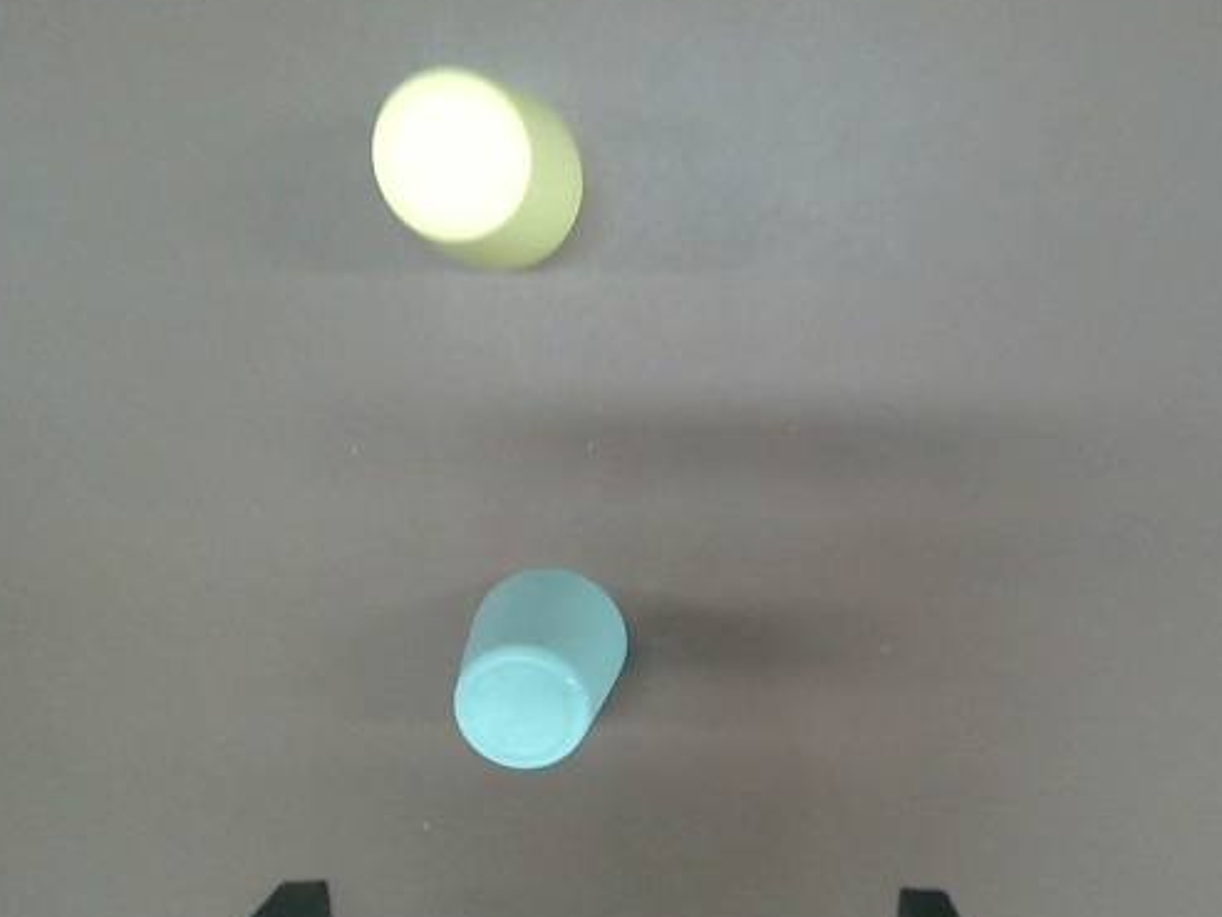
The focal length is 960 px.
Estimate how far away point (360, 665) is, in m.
0.48
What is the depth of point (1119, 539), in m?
0.46
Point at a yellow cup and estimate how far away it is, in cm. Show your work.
Location: (477, 167)
Endpoints: (437, 247), (516, 90)
Size in pixels = sqrt((516 - 437)^2 + (247 - 90)^2) = 176 px
Real size: about 6.1 cm
Distance = focal length * real size / size in pixels = 960 * 6.1 / 176 = 33.3 cm
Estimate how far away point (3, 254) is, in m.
0.43
